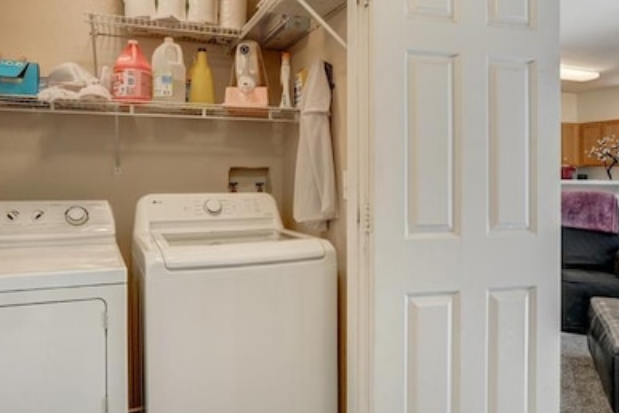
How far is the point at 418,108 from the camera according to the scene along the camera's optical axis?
1.59 metres

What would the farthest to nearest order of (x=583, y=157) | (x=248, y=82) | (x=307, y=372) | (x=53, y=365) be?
(x=583, y=157) → (x=248, y=82) → (x=307, y=372) → (x=53, y=365)

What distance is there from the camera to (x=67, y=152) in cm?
224

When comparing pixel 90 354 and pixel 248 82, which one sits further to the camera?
pixel 248 82

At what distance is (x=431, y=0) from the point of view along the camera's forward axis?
1589 millimetres

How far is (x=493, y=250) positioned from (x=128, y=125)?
173 cm

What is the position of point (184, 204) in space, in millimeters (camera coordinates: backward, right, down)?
(-2159, -556, -15)

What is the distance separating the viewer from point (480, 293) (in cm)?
169

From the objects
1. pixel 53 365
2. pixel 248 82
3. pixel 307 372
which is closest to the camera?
pixel 53 365

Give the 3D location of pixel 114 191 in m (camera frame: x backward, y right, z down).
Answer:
(-2.34, -0.95, -0.08)

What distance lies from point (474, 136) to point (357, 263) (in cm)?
57

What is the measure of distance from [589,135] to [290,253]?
7.26m

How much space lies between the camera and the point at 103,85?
2.06 metres

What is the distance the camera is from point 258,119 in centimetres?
247

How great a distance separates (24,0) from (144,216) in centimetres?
114

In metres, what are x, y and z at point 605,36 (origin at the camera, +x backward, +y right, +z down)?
(-4.57, 2.76, -1.60)

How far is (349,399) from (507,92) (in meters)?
1.20

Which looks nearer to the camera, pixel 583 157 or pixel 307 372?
pixel 307 372

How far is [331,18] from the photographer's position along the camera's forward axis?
206cm

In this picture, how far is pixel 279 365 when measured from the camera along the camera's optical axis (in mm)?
1779

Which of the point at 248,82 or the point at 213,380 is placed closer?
the point at 213,380

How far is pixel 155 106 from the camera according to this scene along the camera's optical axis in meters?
2.08

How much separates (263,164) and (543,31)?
145 cm
